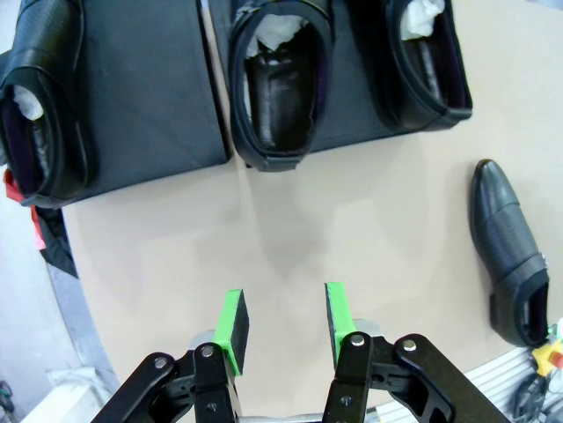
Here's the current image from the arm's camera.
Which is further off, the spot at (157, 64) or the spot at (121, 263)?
The spot at (121, 263)

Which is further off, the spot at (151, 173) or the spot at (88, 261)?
The spot at (88, 261)

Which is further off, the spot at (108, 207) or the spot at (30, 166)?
The spot at (108, 207)

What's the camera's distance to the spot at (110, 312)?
Approximately 15.0 inches

